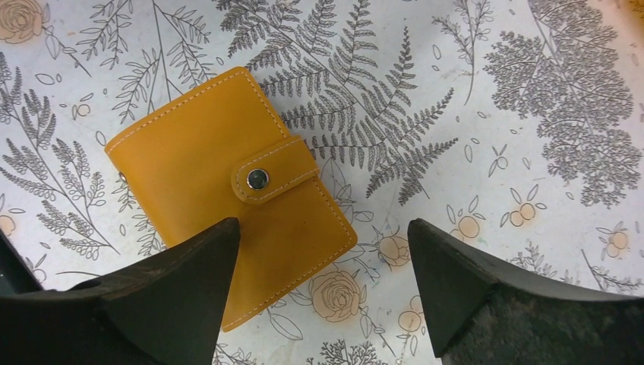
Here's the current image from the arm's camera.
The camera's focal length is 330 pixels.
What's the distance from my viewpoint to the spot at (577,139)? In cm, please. 19.1 cm
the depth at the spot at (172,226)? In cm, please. 14.7 cm
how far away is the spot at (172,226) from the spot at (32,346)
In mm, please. 101 mm
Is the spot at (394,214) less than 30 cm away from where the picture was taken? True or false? true
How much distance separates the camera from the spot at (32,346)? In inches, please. 2.0 in
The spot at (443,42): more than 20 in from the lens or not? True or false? false
